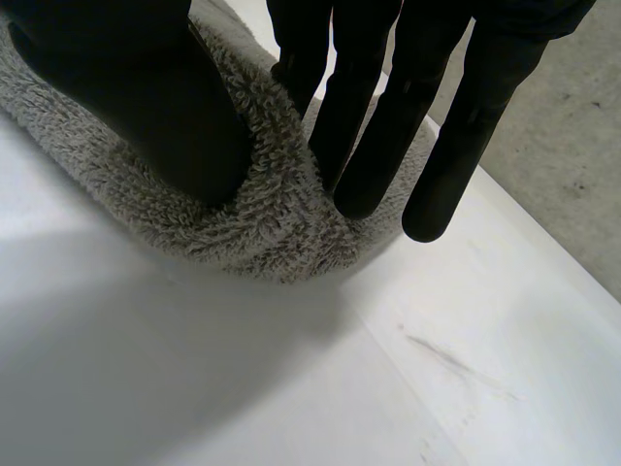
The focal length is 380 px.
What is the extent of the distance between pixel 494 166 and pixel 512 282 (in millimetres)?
376

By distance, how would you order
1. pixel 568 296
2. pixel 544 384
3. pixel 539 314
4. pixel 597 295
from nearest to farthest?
pixel 544 384, pixel 539 314, pixel 568 296, pixel 597 295

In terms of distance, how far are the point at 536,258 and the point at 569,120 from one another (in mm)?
271

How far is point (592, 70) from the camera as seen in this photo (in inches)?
21.14

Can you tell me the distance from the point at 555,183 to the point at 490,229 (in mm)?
278

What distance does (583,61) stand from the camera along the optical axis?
54.2 cm

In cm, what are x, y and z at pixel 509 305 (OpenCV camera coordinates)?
(15.0, 5.6, 28.0)

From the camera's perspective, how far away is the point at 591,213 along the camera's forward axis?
0.56m

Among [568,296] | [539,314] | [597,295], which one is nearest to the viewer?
[539,314]

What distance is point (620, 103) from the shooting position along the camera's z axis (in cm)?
52.3

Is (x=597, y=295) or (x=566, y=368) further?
(x=597, y=295)

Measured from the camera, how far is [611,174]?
1.766 ft

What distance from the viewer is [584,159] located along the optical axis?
55.6 centimetres

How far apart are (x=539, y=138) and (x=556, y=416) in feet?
1.62

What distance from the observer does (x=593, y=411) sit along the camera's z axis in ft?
0.82

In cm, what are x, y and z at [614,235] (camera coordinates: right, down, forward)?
(44.3, 0.8, 54.6)

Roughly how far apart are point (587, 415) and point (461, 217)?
17.8 centimetres

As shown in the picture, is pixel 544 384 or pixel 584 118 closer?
pixel 544 384

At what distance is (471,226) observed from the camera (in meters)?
0.36

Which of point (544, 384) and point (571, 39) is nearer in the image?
point (544, 384)

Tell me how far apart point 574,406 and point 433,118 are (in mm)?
540

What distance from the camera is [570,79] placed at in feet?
1.82

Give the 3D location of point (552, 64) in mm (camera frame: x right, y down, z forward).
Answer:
(366, -246, 564)
